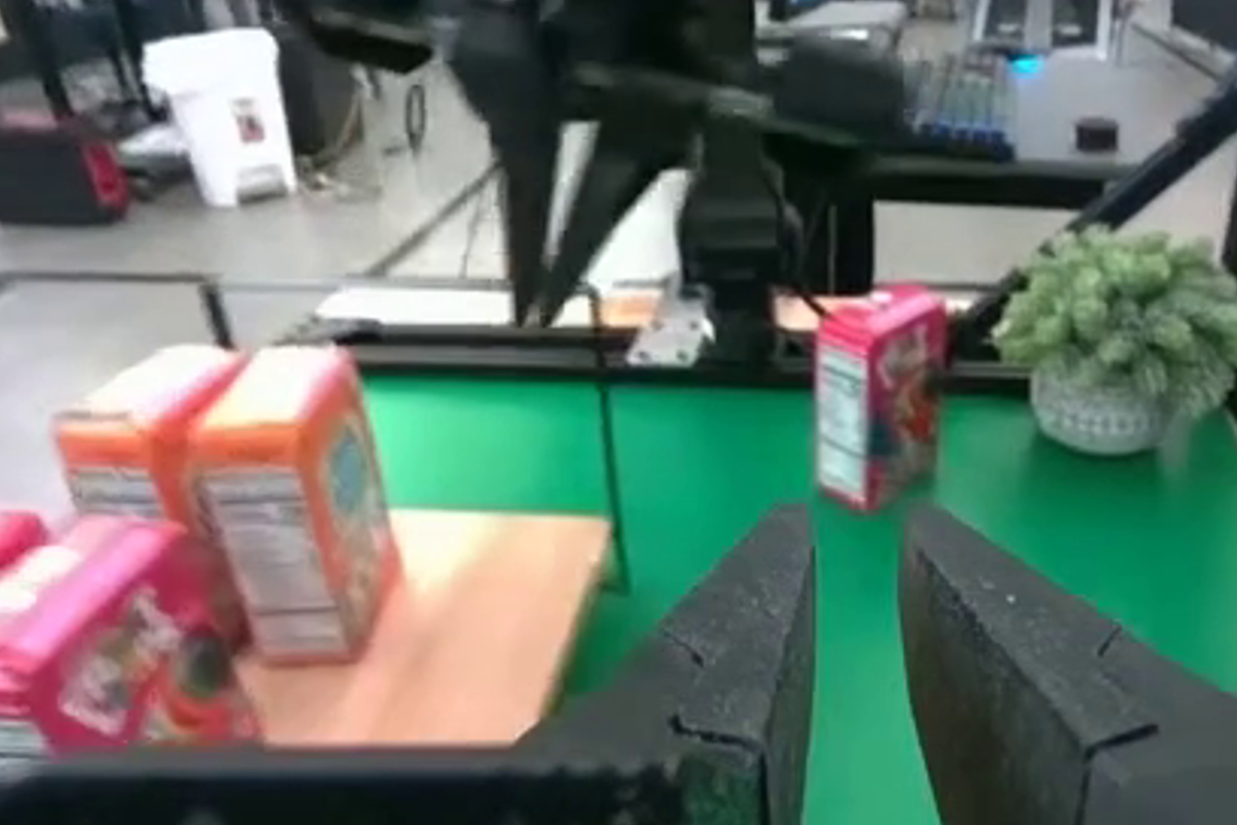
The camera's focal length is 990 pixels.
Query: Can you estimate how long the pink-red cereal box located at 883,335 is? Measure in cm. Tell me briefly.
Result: Probably 13.1 cm.
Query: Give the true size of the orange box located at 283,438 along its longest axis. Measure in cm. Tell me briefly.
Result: 13.9 cm.
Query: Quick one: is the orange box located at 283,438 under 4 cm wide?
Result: no
